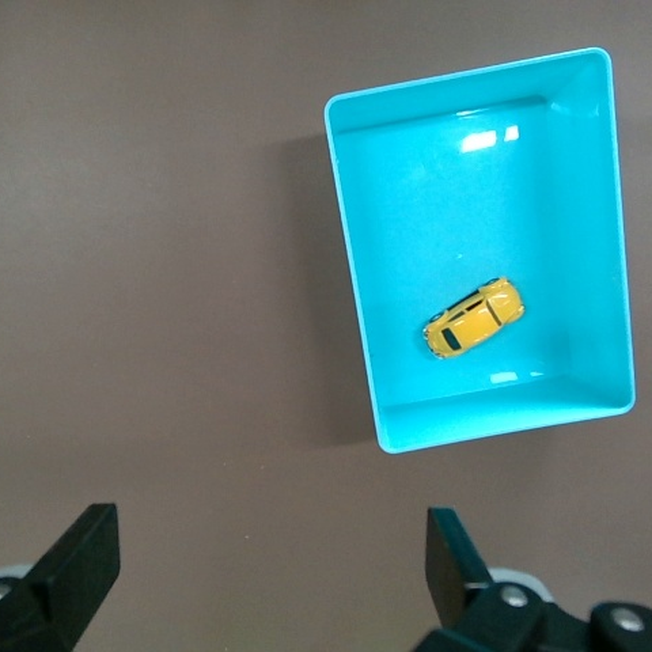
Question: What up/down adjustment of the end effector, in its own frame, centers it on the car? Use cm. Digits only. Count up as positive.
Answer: +2.8

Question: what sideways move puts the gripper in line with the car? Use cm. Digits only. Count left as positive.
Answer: -17.6

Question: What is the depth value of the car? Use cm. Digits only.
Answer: 53.1

